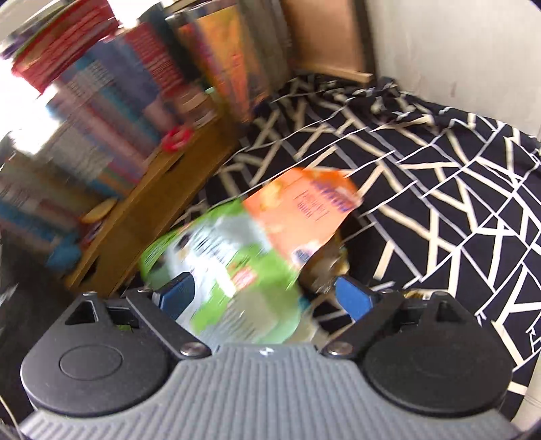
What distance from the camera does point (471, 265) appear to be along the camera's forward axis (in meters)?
0.21

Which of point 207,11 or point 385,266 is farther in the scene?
point 207,11

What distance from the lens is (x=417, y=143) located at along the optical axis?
0.34m

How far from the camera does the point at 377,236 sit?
28.1cm

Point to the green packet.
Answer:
[233, 274]

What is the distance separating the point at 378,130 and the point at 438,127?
0.339ft

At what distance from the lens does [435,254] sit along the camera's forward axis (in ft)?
0.79

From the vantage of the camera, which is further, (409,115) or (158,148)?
(158,148)

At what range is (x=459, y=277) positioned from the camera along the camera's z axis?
8.39 inches

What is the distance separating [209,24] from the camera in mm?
299

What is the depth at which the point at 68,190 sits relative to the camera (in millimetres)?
311

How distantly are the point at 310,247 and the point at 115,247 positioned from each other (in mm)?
307

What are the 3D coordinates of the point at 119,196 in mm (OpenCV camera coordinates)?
(-237, -33, 351)

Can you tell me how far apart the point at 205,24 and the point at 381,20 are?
28.2cm

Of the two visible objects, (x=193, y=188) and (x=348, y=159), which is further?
(x=193, y=188)

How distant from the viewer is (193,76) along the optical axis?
1.207ft

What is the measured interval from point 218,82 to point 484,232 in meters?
0.45

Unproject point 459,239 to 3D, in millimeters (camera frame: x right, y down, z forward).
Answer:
(227, 26, 236)
